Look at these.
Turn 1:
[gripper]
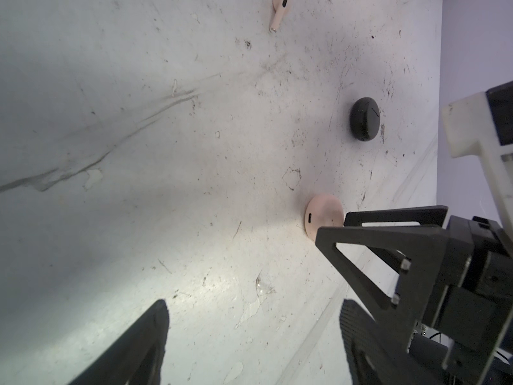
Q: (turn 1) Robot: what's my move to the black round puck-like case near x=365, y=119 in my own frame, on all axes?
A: Right by 5.0 inches, up by 1.7 inches and forward by 7.9 inches.
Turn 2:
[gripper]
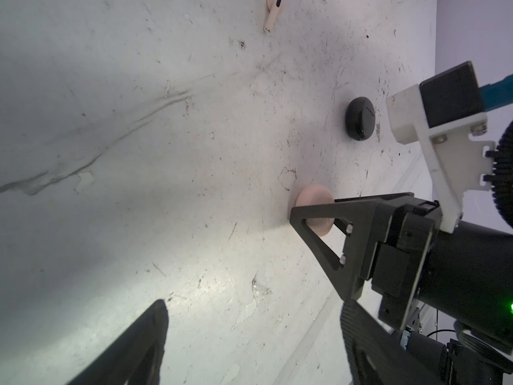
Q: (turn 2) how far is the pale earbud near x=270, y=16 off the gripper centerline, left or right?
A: Right by 0.4 inches.
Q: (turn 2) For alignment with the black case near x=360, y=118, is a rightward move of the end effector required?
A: Yes.
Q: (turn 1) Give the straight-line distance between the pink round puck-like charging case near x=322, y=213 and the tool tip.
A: 6.0 inches.
